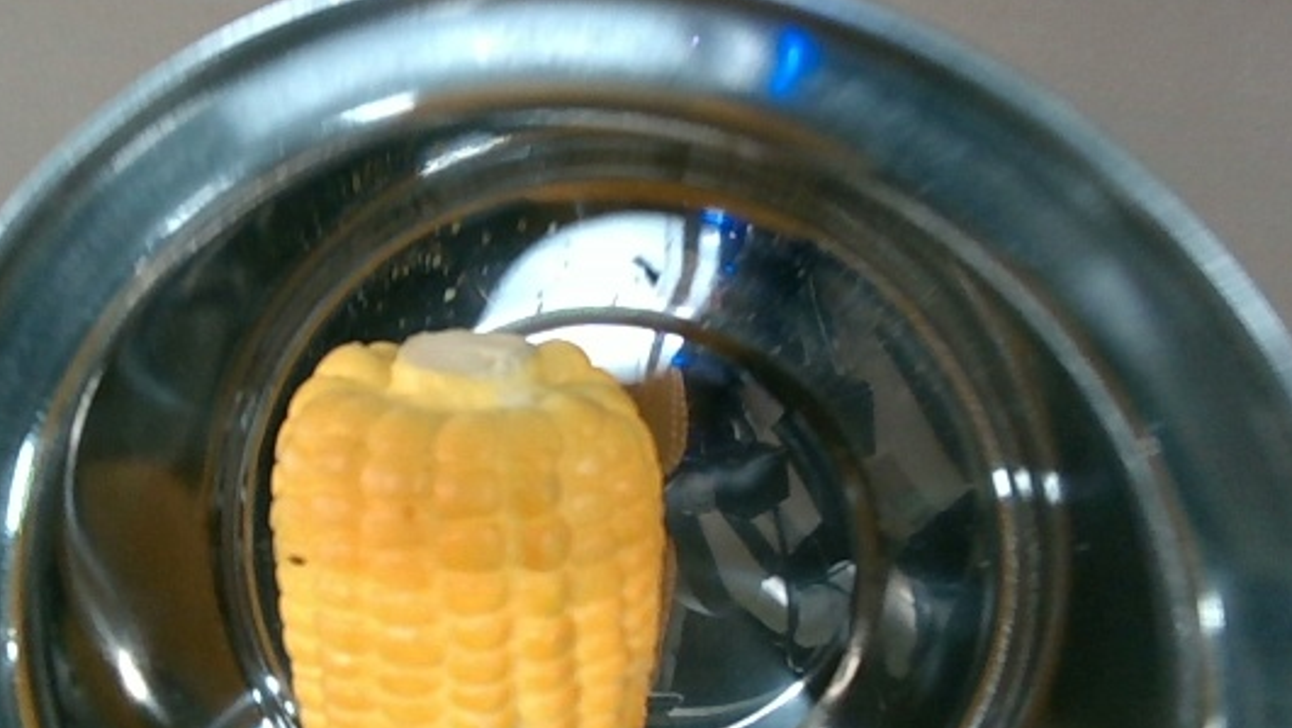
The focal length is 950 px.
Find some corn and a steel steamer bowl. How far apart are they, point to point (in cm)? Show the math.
Corn: at (465, 517), depth ≈ 10.3 cm
Steel steamer bowl: at (986, 420), depth ≈ 21.0 cm
Gap in the image plane ≈ 10.8 cm
Depth gap = 21.0 − 10.3 = 10.7 cm
Total distance = √(gap in the image plane² + depth gap²) = √(10.8² + 10.7²) = 15.2 cm
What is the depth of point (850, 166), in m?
0.134
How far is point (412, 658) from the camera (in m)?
0.106
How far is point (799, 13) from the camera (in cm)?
12.6
